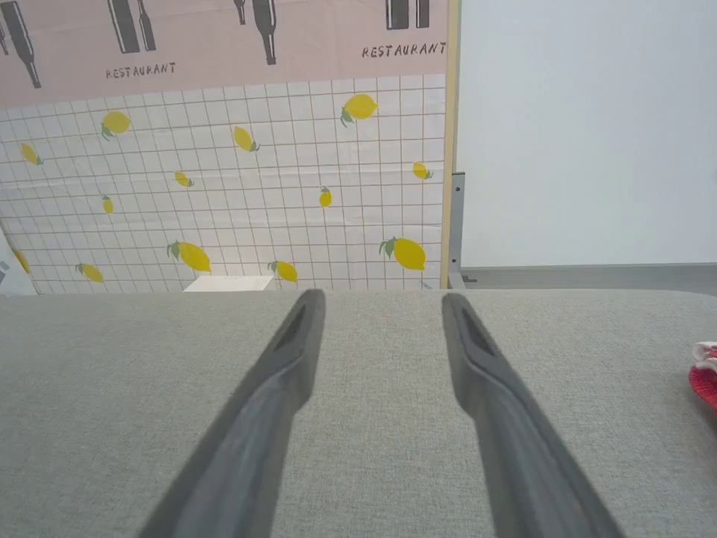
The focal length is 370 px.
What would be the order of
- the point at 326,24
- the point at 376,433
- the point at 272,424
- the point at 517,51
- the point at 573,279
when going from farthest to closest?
the point at 573,279, the point at 517,51, the point at 326,24, the point at 376,433, the point at 272,424

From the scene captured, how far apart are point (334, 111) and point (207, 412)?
0.73m

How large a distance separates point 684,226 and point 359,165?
3.047 ft

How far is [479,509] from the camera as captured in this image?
7.86 inches

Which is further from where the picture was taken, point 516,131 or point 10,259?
point 10,259

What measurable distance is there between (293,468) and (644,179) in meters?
1.14

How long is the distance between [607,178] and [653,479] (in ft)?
3.23

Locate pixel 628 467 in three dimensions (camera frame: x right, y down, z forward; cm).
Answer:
(16.2, 11.9, 21.2)

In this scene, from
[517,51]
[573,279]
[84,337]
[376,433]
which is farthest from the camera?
[573,279]

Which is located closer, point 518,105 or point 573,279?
point 518,105

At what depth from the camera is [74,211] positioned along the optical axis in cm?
103.2

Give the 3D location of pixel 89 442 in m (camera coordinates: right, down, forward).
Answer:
(-0.192, 0.124, 0.263)

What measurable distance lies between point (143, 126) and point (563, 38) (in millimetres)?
1037

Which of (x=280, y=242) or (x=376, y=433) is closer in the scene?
(x=376, y=433)

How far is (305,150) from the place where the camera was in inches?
34.67

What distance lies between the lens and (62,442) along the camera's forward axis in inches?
10.40

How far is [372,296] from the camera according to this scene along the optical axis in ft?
1.45

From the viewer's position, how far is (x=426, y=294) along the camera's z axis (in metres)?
0.44

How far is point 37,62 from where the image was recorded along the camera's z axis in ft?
2.84

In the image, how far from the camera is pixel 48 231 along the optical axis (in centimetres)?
107.4

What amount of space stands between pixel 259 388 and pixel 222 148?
0.94 metres

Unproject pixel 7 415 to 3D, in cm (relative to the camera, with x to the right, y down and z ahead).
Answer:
(-28.4, 11.8, 29.4)

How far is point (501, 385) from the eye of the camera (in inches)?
3.04
